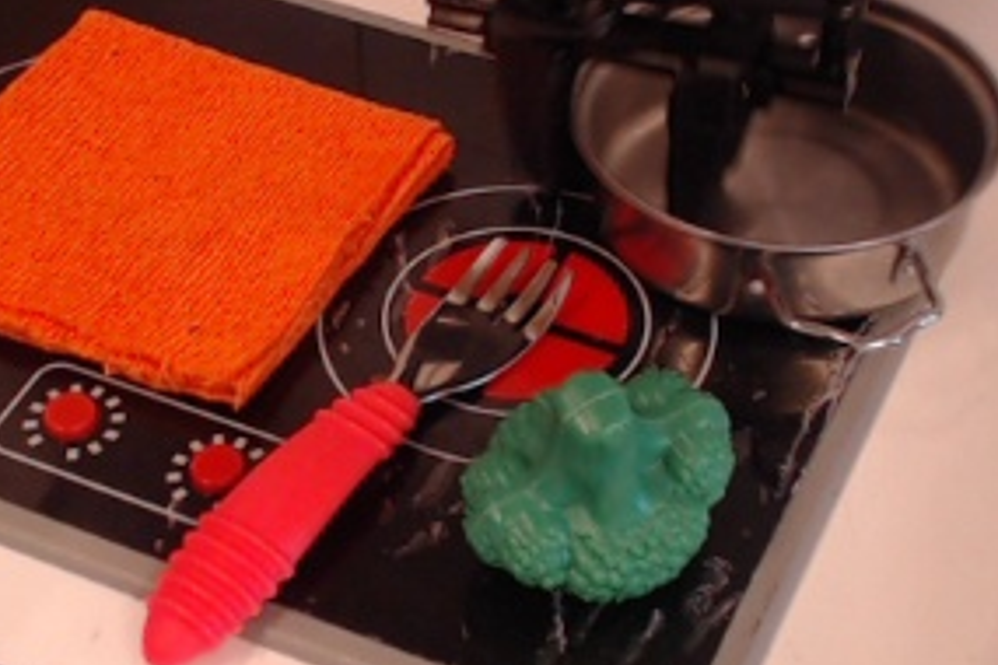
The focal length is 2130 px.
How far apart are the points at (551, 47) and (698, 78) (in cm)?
3.7
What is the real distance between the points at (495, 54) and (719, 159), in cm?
5.7
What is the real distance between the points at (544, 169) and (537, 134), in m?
0.011
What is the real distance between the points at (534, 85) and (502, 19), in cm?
1.8
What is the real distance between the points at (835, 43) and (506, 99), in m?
0.079
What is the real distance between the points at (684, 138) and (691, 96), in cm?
1.3
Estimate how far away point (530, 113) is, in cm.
50.2
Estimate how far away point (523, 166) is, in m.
0.516
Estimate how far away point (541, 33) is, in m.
0.487
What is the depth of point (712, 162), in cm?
49.0
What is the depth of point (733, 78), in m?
0.471
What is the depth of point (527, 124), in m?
0.505
